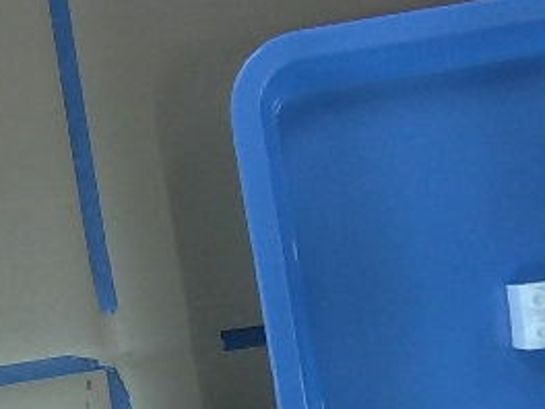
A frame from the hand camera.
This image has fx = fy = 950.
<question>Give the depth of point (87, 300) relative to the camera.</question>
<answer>482 millimeters</answer>
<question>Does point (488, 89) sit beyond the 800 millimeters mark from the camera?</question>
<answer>no</answer>
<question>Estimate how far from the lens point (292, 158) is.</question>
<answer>495 millimeters</answer>
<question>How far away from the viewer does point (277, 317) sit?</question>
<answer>457 millimeters</answer>
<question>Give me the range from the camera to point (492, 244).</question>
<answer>501 millimeters</answer>
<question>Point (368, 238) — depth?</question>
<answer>495 millimeters</answer>
